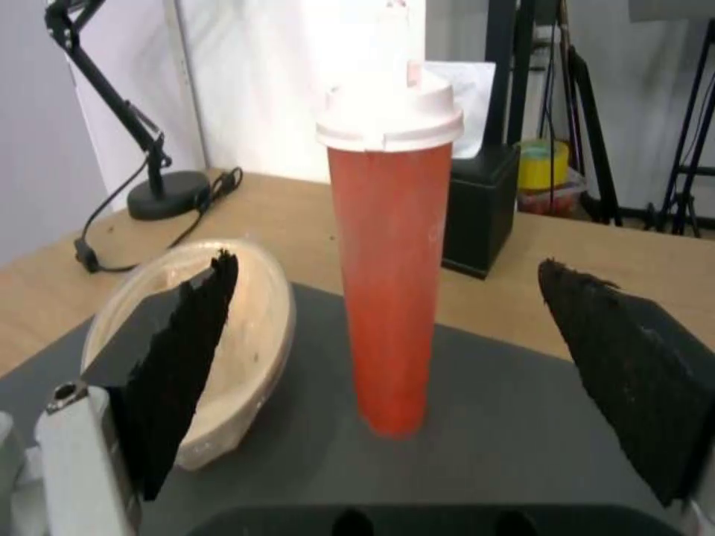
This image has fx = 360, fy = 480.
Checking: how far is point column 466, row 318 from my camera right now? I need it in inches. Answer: 14.9 inches
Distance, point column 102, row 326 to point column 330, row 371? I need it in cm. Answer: 17.8 centimetres
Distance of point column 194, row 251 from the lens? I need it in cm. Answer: 36.5 centimetres
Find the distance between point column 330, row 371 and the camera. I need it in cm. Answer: 31.0 centimetres
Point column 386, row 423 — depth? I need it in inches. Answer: 10.1 inches
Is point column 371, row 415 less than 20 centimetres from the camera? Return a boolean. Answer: false
